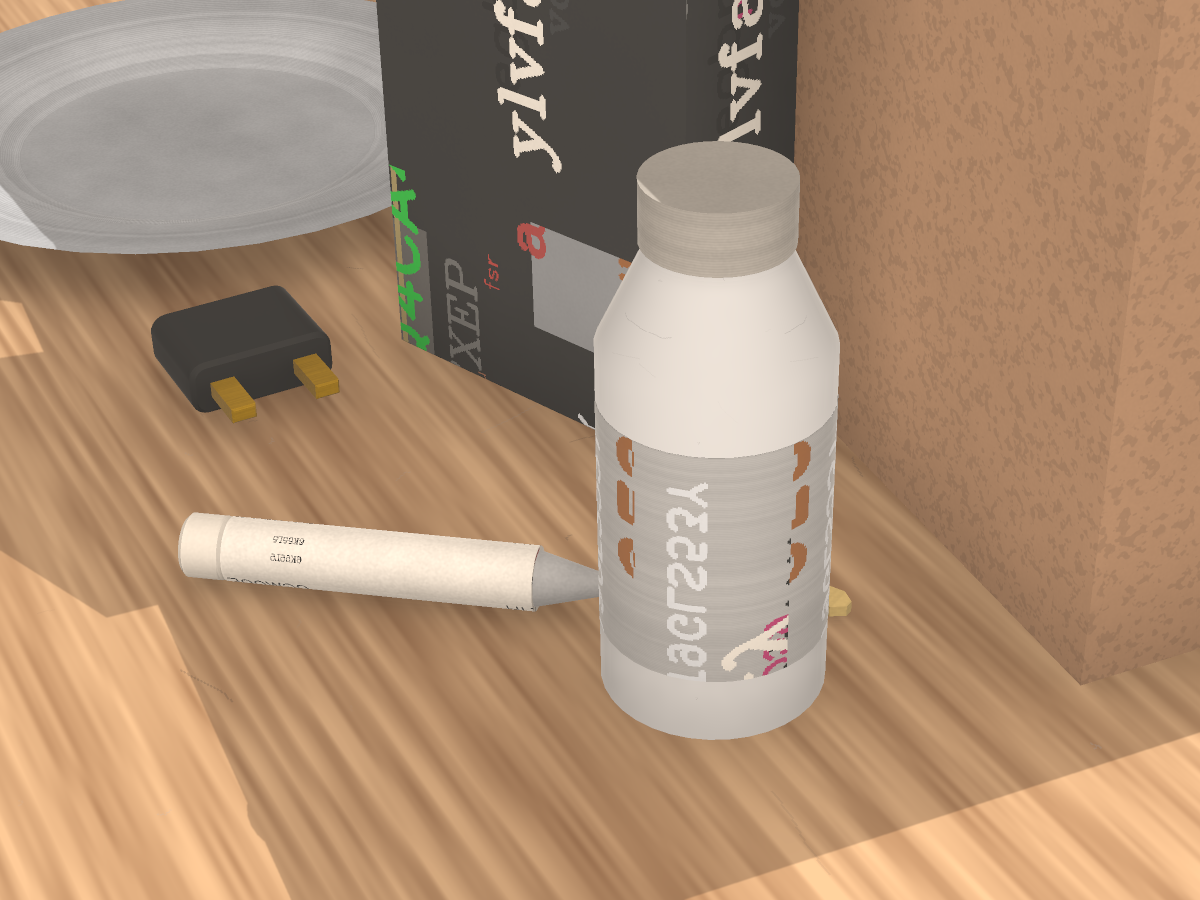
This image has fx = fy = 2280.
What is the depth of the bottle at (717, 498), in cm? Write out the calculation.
Real size ≈ 12.1 cm
Edge pixels: (717, 141), (717, 739)
Size in the image = 739 - 141 = 598 px
Distance = focal length * real size / size in the image = 2280 * 12.1 / 598 = 46.1 cm
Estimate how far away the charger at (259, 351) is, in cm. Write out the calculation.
Real size ≈ 4.0 cm
Edge pixels: (170, 376), (326, 334)
Size in the image = sqrt((326 - 170)^2 + (376 - 334)^2) = 162 px
Distance = focal length * real size / size in the image = 2280 * 4.0 / 162 = 56.3 cm
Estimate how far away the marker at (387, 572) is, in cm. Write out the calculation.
Real size ≈ 1.4 cm
Edge pixels: (385, 596), (392, 531)
Size in the image = sqrt((392 - 385)^2 + (596 - 531)^2) = 65 px
Distance = focal length * real size / size in the image = 2280 * 1.4 / 65 = 49.1 cm
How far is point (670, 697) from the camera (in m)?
0.458
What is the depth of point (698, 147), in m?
0.430
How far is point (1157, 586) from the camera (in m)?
0.468
